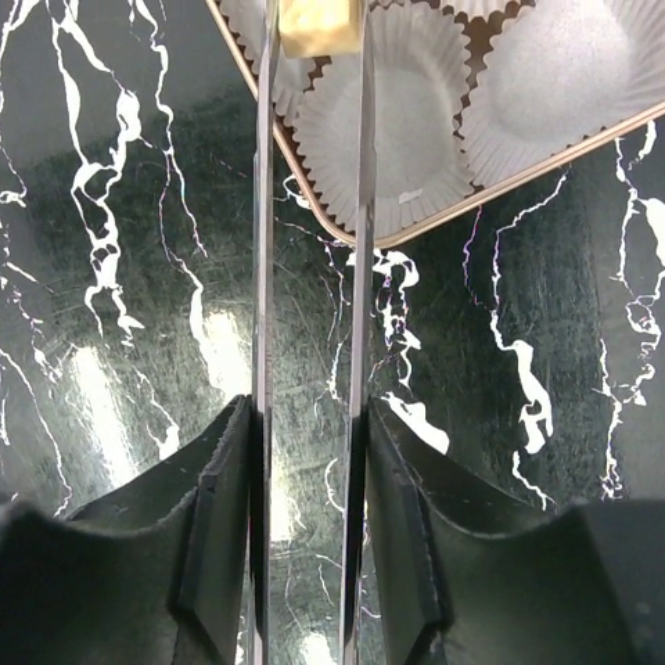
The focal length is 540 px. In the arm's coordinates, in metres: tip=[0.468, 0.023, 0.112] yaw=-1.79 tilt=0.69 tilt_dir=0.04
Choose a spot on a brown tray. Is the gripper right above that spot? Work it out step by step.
Brown tray: at (480, 31)
Going straight down, the gripper lands at: (356, 336)
Error right in the image ≈ 0.045 m
Error up in the image ≈ 0.112 m
Image right, in the arm's axes = (cos(yaw), sin(yaw)) = (cos(-1.79), sin(-1.79)) = (-0.217, -0.976)
Image up, in the arm's axes = (-sin(yaw), cos(yaw)) = (0.976, -0.217)
Move = error right · image right + error up · image up = 0.045 · (-0.217, -0.976) + 0.112 · (0.976, -0.217) = (0.100, -0.068) m
New position = tip + move = (0.468, 0.023) + (0.100, -0.068) = (0.568, -0.045) m
Distance to move = √(0.100² + (-0.068)²) = 0.121 m
Lined up (within 0.02 m)? 0.121 ≥ 0.02, so no
